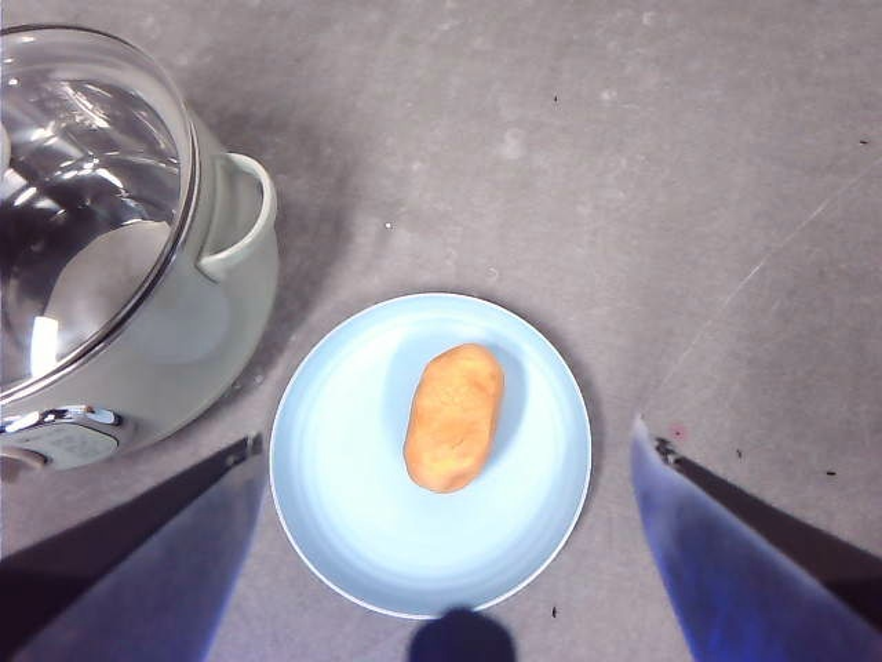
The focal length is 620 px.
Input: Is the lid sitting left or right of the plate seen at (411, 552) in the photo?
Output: Left
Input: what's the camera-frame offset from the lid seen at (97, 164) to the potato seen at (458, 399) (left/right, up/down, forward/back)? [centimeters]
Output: Right 25.5 centimetres; down 15.7 centimetres; back 8.4 centimetres
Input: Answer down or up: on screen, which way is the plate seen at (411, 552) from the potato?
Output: Down
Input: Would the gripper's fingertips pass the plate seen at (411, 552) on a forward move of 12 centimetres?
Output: No
